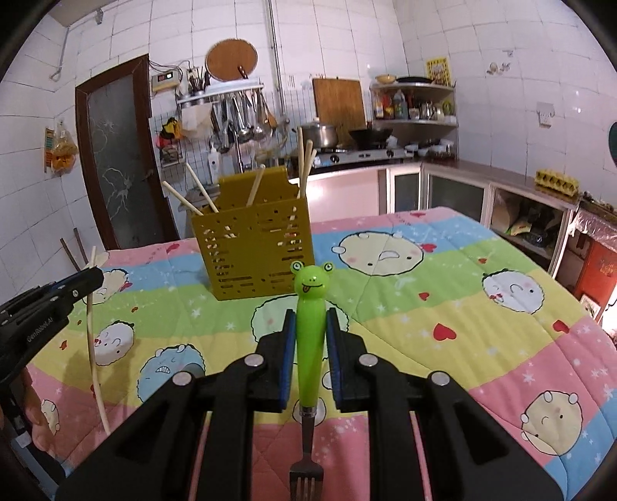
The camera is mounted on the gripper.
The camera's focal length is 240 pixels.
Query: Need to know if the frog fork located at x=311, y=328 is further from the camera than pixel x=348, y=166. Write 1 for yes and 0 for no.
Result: 0
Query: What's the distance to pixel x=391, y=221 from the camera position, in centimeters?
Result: Maybe 49 centimeters.
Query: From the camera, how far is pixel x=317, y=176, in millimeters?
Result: Maybe 1204 millimeters.
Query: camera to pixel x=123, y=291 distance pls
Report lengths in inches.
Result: Approximately 14 inches.
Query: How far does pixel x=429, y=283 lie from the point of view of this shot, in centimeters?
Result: It's 29 centimeters away.
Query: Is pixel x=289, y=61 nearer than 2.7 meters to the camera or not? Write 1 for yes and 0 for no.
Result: 1
